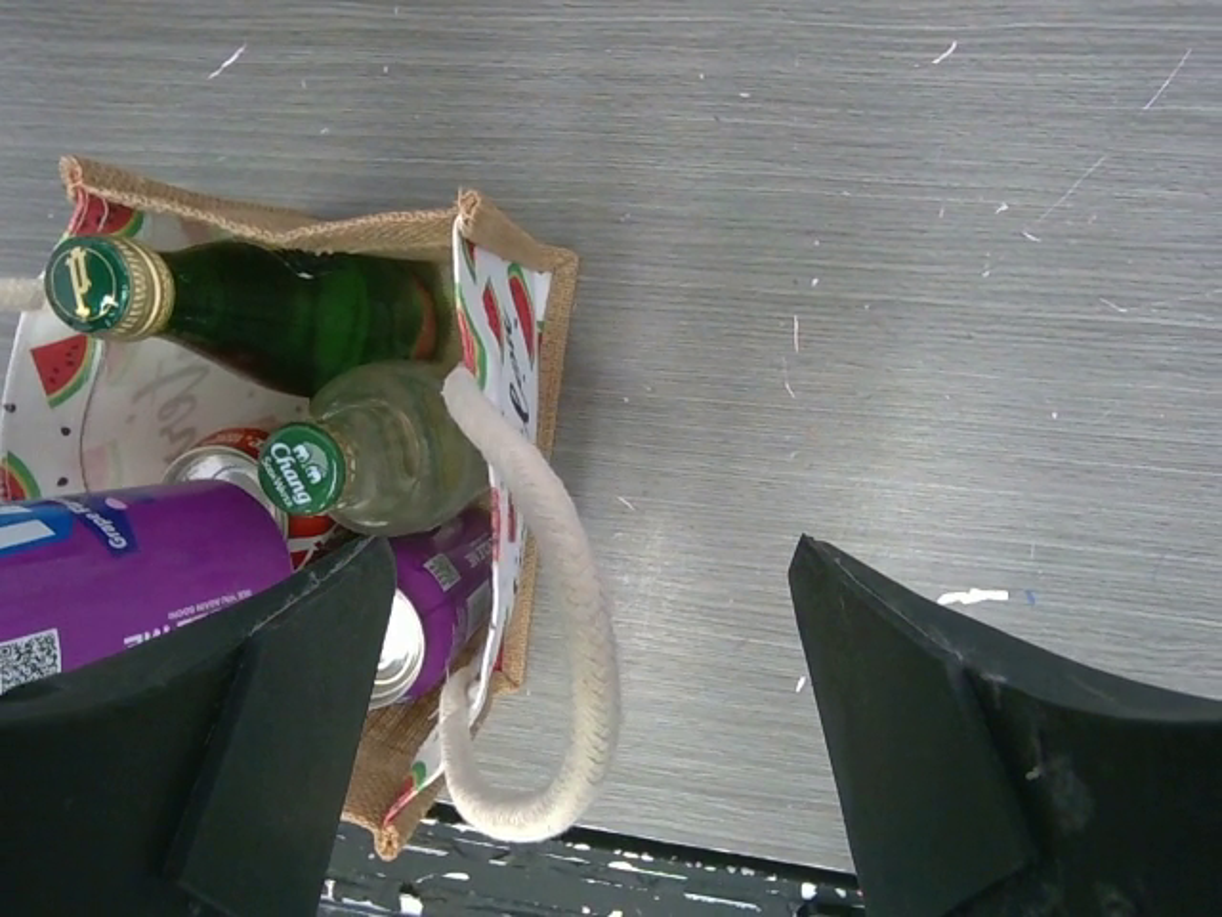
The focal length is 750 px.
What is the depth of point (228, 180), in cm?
37.8
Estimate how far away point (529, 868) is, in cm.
40.1
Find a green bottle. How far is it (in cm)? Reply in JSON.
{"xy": [291, 319], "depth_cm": 25.3}
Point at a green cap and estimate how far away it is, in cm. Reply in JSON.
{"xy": [302, 469], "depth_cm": 21.0}
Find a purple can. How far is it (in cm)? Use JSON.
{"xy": [111, 568], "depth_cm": 18.7}
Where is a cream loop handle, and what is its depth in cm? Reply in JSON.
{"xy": [541, 812], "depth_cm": 15.0}
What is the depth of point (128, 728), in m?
0.069
